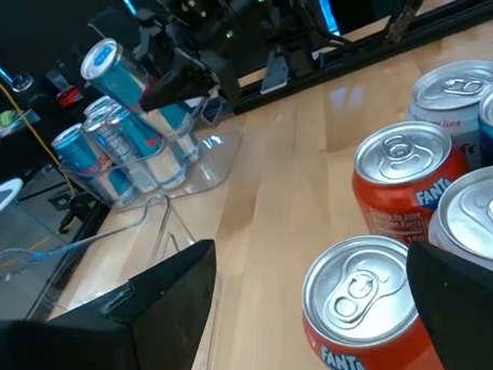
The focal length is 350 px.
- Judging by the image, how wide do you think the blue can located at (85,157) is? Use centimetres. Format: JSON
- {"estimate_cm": 5.3}
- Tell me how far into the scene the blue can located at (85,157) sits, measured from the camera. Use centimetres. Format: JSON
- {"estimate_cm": 52.0}
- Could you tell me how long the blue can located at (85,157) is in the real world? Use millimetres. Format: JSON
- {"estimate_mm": 145}
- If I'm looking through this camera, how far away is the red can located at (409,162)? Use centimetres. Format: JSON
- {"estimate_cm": 19.2}
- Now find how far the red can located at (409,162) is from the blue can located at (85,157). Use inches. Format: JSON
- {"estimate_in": 19.1}
